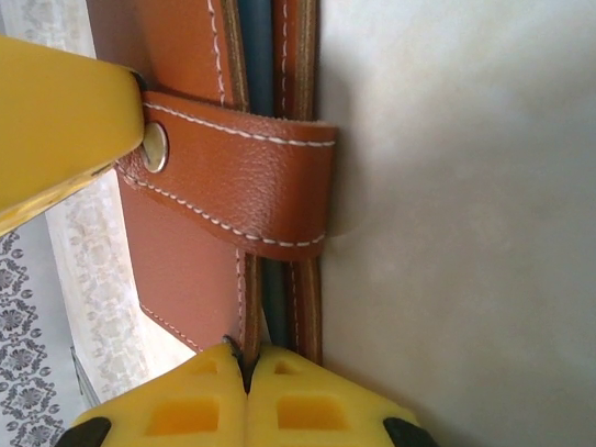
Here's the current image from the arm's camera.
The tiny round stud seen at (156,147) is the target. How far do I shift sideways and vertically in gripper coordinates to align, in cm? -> left: 1.8, then up: 4.6
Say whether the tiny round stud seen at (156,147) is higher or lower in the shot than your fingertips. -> higher
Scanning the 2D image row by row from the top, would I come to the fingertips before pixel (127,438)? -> yes
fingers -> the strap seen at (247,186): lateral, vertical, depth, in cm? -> left: 0.1, then up: 4.6, then back: 0.6
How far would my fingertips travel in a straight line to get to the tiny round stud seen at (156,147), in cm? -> 5.1
